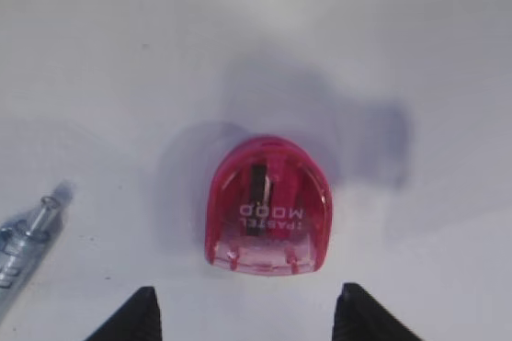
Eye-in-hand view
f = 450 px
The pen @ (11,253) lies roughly 0.071 m from the fingertips.
